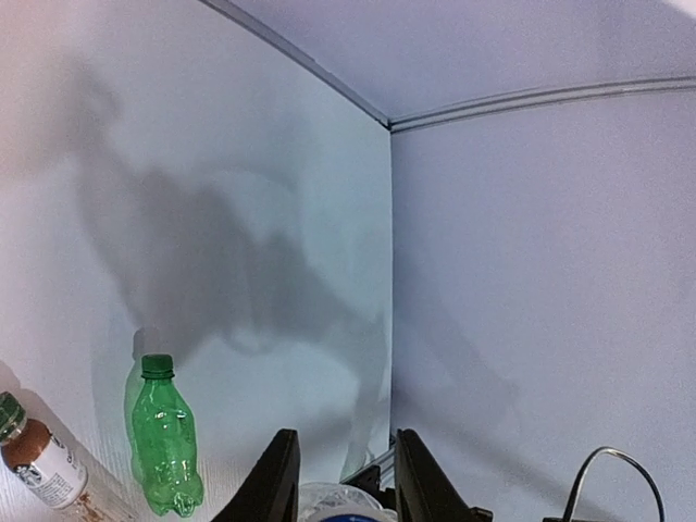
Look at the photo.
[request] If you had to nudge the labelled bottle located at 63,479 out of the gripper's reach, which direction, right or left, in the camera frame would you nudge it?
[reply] left
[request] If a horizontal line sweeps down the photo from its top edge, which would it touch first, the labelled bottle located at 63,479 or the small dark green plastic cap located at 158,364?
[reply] the small dark green plastic cap
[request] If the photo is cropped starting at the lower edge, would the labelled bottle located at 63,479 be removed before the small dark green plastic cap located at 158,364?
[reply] yes
